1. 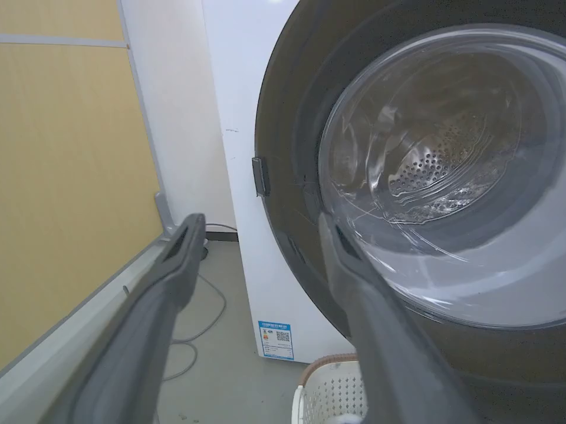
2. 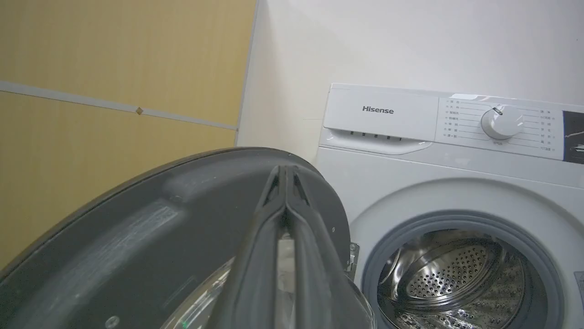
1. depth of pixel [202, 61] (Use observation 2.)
84.4 cm
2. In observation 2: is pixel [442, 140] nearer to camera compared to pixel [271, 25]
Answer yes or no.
yes
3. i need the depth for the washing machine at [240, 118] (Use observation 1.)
42.4 cm
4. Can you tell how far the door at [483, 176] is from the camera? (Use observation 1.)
43.0 cm
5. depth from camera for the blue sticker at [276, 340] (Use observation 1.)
62.5 cm
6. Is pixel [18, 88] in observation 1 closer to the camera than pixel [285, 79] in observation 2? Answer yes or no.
yes
